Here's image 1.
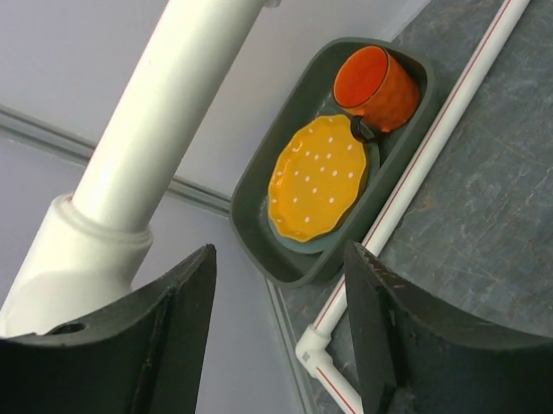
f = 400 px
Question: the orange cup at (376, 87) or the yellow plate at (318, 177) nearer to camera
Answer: the orange cup

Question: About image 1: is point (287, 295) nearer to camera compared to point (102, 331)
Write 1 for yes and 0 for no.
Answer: 0

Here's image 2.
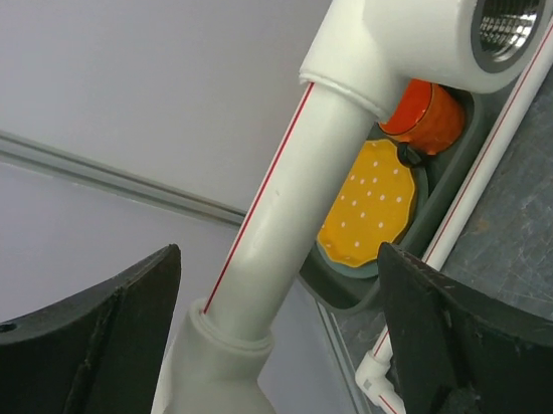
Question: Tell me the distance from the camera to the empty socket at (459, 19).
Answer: about 9.1 cm

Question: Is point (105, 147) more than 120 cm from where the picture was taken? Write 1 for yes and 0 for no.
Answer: 0

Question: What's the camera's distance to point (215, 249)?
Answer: about 67.6 cm

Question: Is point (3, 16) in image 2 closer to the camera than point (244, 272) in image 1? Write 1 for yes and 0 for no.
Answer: 1

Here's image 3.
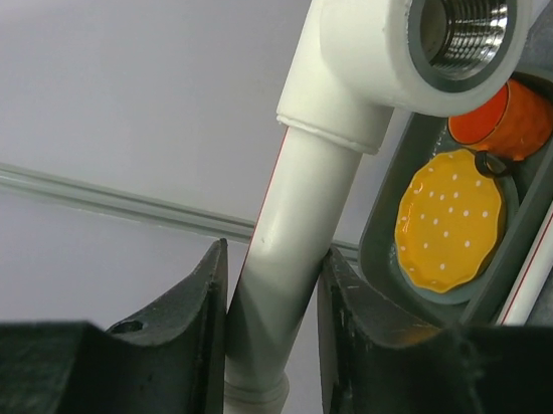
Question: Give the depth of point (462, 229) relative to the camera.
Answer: about 50.7 cm

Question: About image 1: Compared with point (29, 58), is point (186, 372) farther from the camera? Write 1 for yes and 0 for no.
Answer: 0

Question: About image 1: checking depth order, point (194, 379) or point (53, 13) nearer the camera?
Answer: point (194, 379)

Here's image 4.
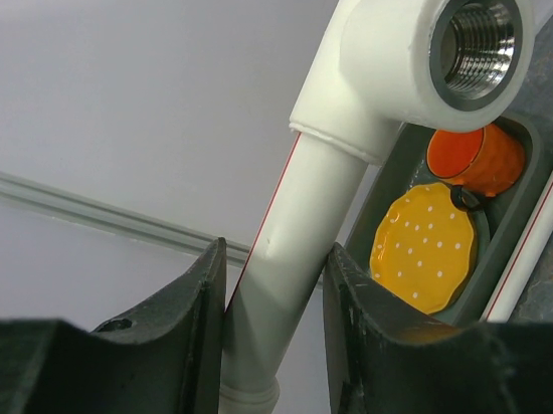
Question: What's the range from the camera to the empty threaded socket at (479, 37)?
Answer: about 9.7 cm

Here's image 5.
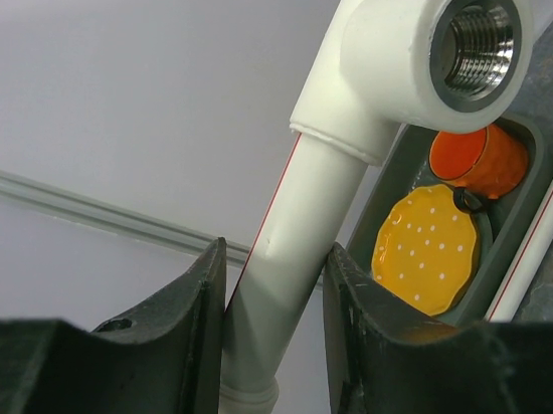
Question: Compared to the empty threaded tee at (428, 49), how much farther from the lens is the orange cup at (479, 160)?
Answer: about 35.9 cm

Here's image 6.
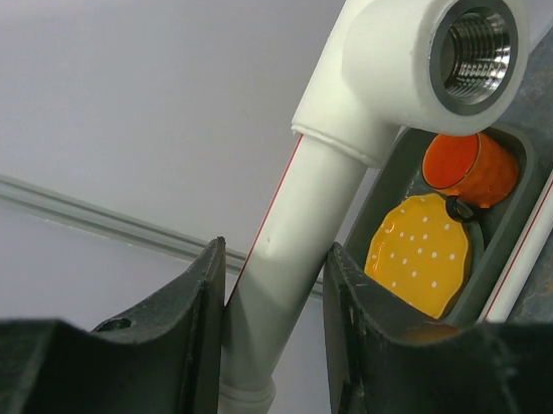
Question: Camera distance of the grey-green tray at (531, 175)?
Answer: about 41.1 cm

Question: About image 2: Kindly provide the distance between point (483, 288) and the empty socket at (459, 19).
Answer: about 42.7 cm

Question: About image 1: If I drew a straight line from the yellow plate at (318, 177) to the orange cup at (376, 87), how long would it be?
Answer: about 15.9 cm

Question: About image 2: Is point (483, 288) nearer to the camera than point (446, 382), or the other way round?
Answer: point (446, 382)

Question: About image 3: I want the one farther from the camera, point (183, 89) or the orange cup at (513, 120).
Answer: point (183, 89)

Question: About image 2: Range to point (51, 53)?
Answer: about 49.4 cm

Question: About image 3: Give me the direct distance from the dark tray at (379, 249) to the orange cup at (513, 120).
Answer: about 29.7 cm

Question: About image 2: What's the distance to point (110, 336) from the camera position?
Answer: about 8.9 cm

